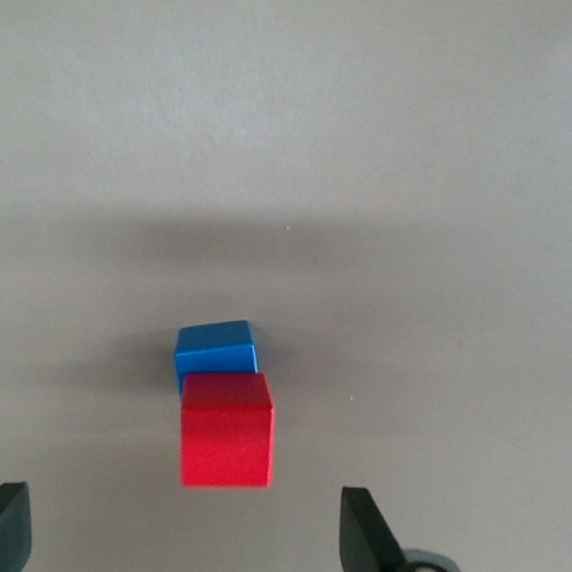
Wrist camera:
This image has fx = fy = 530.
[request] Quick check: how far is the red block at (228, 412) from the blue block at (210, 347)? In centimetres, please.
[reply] 6 cm or so.
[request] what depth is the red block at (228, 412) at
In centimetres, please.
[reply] I'd say 28 cm.
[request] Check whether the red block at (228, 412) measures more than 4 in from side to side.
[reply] no
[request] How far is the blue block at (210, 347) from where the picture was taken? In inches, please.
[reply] That's 13 in.
